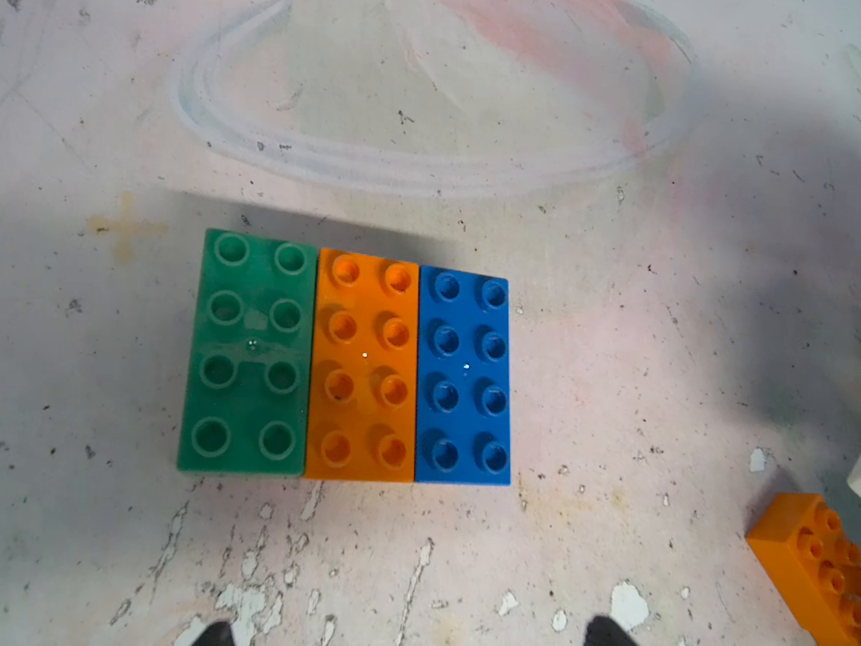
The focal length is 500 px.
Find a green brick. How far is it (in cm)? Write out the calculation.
Location: (248, 381)
Edge pixels: (240, 473), (261, 238)
Size in pixels = sqrt((261 - 240)^2 + (473 - 238)^2) = 236 px
True size: about 6.3 cm
Depth = focal length * true size / size in pixels = 500 * 6.3 / 236 = 13.3 cm
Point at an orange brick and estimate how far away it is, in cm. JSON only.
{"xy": [368, 291], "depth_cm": 15.5}
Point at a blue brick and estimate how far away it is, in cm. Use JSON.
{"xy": [463, 381], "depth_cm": 15.8}
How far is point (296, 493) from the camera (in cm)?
17.3
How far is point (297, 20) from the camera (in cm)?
21.0
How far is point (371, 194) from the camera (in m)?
0.20
